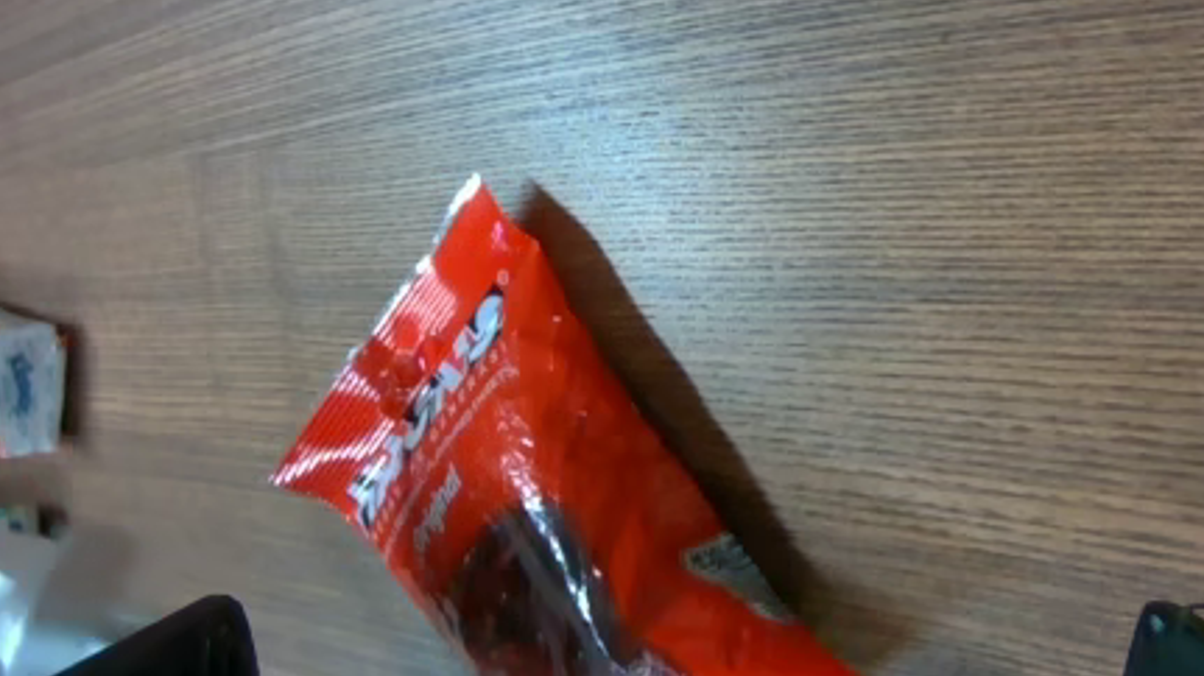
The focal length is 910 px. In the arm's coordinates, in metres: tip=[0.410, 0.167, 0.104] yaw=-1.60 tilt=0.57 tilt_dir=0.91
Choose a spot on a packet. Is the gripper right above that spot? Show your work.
Packet: at (484, 453)
Spot straight below the gripper: (934, 426)
Error right in the image ≈ -0.099 m
Error up in the image ≈ -0.012 m
Image right, in the arm's axes = (cos(yaw), sin(yaw)) = (cos(-1.60), sin(-1.60)) = (-0.029, -1.000)
Image up, in the arm's axes = (-sin(yaw), cos(yaw)) = (1.000, -0.029)
Move = error right × image right + error up × image up = -0.099 × (-0.029, -1.000) + (-0.012) × (1.000, -0.029) = (-0.009, 0.099) m
Goal = tip + move = (0.410, 0.167) + (-0.009, 0.099) = (0.401, 0.266) m
Distance to move = √((-0.009)² + 0.099²) = 0.099 m
Lined up (within 0.02 m)? 0.099 ≥ 0.02, so no
